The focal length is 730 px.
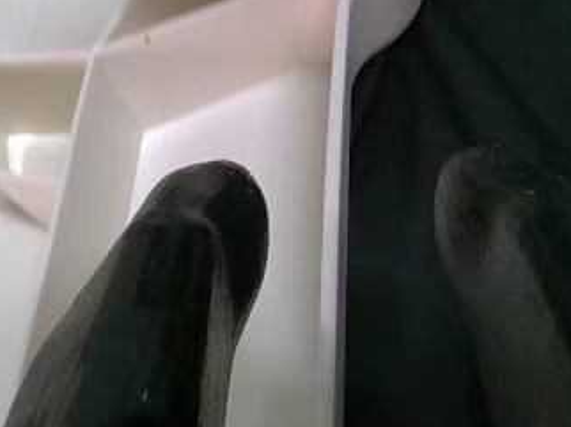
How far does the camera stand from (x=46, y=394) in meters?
0.06

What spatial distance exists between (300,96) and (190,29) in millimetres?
30

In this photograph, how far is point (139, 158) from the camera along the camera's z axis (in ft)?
0.55

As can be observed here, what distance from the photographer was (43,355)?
0.226 feet

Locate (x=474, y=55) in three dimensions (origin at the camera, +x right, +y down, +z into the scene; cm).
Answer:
(4.2, -3.5, 15.9)

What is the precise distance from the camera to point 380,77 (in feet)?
0.53

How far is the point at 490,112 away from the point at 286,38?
0.158 feet

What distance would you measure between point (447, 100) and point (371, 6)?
2.6cm

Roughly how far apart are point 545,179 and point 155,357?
0.158 ft

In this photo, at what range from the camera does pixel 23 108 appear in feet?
0.55

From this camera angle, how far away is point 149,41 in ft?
0.52

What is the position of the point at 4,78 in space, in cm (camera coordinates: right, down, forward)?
(-6.5, -3.1, 16.4)

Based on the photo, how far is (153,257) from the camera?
72 millimetres

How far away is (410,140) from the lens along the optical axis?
0.15 m

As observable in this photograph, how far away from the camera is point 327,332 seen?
10.3cm

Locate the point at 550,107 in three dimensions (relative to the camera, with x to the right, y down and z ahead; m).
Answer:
(0.055, -0.022, 0.149)
